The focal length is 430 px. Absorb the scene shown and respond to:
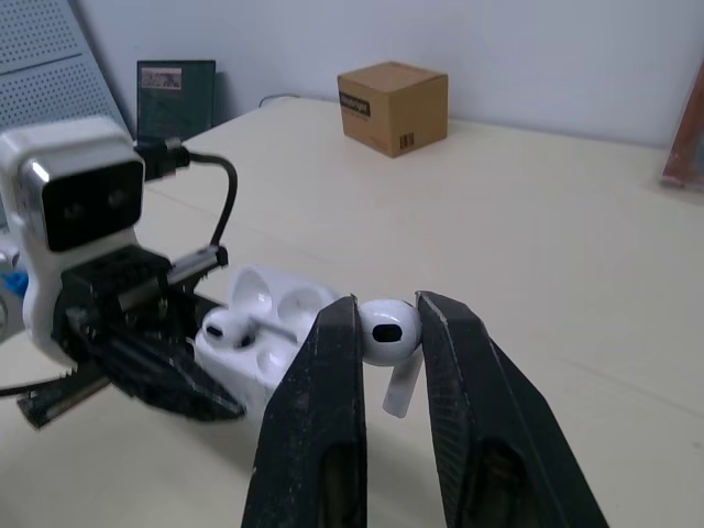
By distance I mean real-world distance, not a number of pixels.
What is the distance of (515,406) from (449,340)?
0.02 metres

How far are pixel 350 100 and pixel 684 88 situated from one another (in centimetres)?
44.5

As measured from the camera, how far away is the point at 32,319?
201mm

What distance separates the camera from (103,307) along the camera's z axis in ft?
0.61

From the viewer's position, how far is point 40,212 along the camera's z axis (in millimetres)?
175

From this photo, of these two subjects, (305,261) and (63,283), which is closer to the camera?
(63,283)

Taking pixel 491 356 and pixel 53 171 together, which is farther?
pixel 53 171

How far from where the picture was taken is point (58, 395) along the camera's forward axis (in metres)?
0.18

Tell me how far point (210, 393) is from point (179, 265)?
92mm

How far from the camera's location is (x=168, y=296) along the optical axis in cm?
21.5

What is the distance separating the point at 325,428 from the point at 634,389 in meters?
0.31

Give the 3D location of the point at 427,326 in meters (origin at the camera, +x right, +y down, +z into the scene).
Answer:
(0.015, 0.013, 0.091)

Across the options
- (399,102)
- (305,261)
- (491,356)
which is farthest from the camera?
(399,102)

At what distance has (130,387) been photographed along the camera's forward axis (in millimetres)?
172

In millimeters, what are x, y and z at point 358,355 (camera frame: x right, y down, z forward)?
(1, 15, 72)

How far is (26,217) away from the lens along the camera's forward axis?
18.3 centimetres

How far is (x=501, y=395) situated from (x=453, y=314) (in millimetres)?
22

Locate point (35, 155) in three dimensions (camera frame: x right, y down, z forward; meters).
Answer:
(-0.129, -0.044, 0.171)

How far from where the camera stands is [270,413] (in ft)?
0.21

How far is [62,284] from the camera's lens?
0.652 ft

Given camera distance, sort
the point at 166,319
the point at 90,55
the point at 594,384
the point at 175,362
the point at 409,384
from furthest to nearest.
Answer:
1. the point at 90,55
2. the point at 594,384
3. the point at 166,319
4. the point at 175,362
5. the point at 409,384

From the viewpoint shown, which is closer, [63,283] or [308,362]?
[308,362]

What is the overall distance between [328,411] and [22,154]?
7.04 inches
